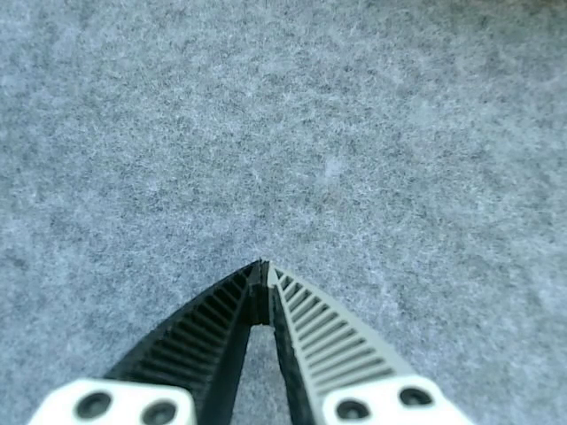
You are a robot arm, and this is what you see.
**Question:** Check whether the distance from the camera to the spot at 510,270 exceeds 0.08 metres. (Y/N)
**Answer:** Y.

